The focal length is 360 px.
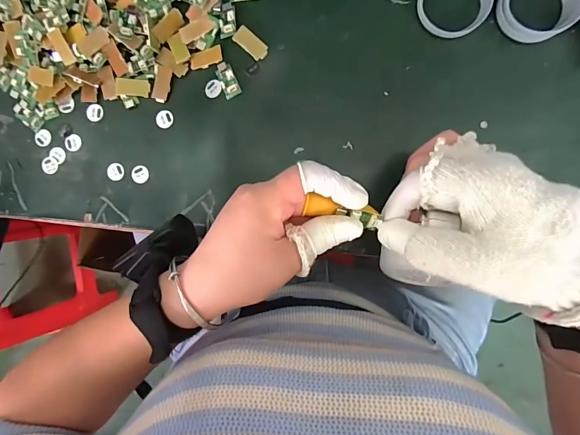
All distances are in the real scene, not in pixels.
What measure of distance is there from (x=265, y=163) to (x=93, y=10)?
21.3 cm

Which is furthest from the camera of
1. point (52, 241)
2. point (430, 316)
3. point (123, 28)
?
point (52, 241)

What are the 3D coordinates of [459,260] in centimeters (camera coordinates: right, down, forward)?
(9.6, 2.5, 21.3)

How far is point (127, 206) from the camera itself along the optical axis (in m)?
0.331

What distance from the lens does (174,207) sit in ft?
1.067

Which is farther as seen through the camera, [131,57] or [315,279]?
[315,279]

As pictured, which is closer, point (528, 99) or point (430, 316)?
point (528, 99)

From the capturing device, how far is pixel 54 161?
33.1 centimetres

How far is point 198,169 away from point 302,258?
0.154m

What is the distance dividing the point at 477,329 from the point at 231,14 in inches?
18.54

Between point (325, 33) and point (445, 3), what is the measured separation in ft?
0.345

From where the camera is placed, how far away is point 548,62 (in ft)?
1.061

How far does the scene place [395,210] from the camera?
245 millimetres

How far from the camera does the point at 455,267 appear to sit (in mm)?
214

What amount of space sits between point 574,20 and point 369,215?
243 mm

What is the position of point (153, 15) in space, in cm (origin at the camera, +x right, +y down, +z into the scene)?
(-12.7, -18.7, 31.9)

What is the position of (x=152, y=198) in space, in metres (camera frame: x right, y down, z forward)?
(-0.132, -0.018, 0.329)

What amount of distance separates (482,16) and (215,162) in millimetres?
263

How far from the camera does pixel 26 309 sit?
1.097 meters

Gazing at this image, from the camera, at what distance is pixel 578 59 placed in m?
0.321

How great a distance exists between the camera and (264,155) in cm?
32.7

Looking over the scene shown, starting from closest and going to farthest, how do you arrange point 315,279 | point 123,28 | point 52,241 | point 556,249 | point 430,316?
point 556,249
point 123,28
point 315,279
point 430,316
point 52,241
